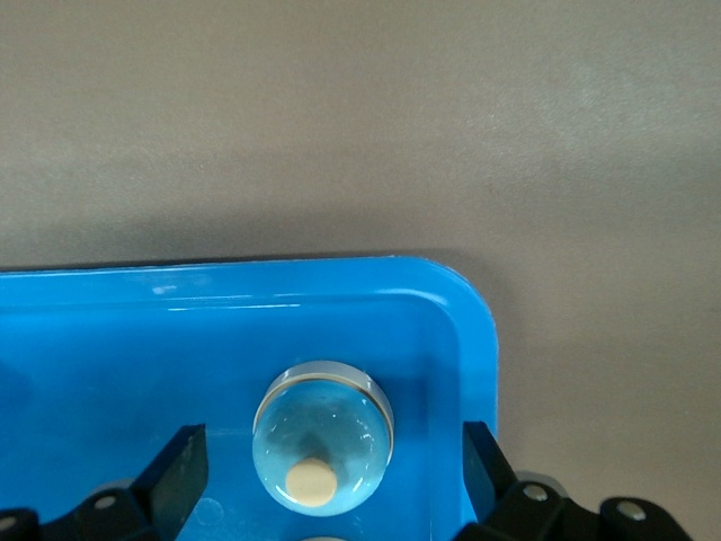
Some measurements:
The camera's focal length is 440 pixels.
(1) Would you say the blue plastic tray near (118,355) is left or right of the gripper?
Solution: left
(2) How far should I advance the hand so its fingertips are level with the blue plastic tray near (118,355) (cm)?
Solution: 4.3 centimetres
